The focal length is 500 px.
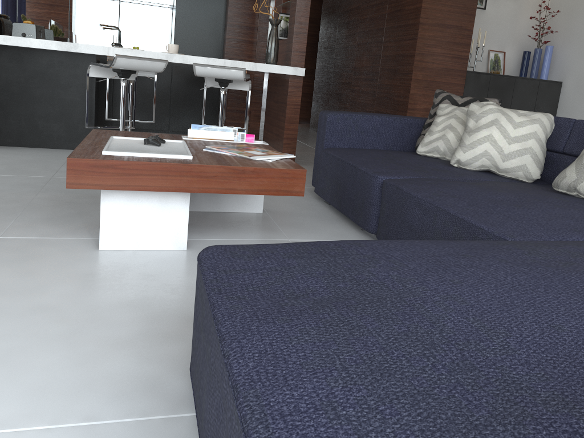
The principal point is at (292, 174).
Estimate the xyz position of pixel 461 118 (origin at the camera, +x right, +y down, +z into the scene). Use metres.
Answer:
(0.90, -0.29, 2.68)

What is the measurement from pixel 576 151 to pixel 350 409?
2116mm

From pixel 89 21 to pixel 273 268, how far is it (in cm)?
523

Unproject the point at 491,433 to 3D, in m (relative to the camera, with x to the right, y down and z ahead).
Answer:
(0.20, 0.27, 0.52)

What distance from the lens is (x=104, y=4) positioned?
17.7 ft

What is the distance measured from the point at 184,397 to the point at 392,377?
572 millimetres

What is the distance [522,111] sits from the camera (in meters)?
2.44

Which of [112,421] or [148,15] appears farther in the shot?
[148,15]

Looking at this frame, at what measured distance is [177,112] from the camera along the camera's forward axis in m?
5.16

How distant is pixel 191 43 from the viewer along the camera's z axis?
16.6ft

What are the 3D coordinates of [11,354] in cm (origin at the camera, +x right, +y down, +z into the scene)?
(-61, 40, 110)

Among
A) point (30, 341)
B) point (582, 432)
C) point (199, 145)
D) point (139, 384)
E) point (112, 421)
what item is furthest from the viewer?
point (199, 145)

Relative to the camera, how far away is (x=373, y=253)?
3.44ft

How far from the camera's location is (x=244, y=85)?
3973 millimetres

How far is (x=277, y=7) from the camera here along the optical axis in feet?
14.2

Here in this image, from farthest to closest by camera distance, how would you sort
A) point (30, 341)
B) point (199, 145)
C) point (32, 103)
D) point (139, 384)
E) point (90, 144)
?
point (32, 103) → point (199, 145) → point (90, 144) → point (30, 341) → point (139, 384)

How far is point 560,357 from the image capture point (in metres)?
0.67

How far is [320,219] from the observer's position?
8.11ft

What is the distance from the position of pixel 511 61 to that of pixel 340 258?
4.99 m

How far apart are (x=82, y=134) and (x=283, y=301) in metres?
3.30

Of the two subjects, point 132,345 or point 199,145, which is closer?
point 132,345

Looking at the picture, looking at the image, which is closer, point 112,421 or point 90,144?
point 112,421

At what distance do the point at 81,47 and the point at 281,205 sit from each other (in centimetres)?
185
